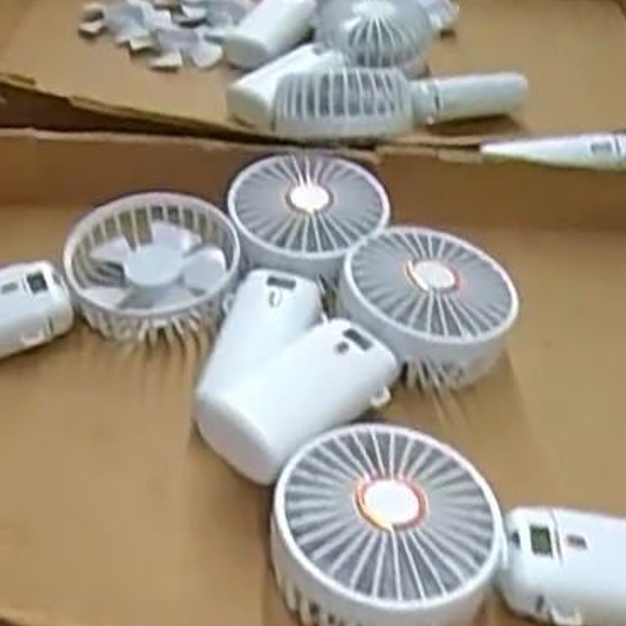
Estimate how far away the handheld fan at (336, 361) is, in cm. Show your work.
Edges: (197, 426), (506, 270)
Actual size: about 16.3 cm
Apparent size = sqrt((506 - 197)^2 + (426 - 270)^2) = 346 px
Focal length: about 1040 px
Depth = focal length * actual size / apparent size = 1040 * 16.3 / 346 = 49.0 cm
